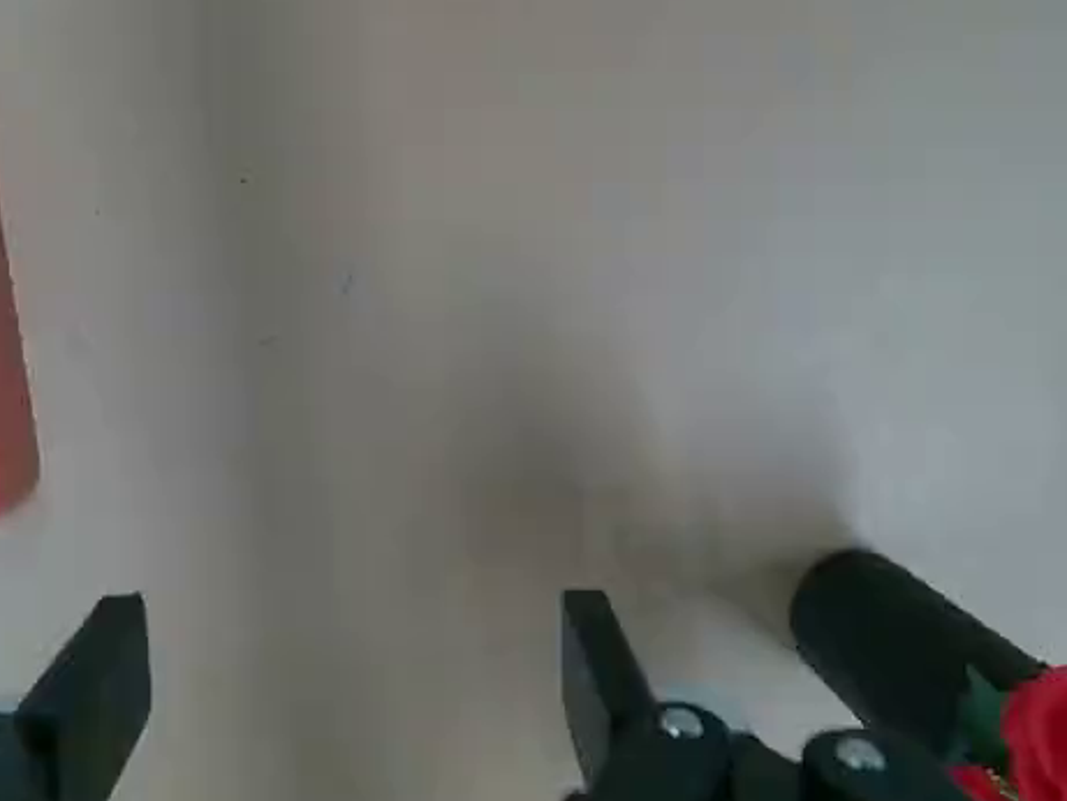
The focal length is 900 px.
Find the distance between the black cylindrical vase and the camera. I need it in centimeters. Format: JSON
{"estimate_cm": 48.3}
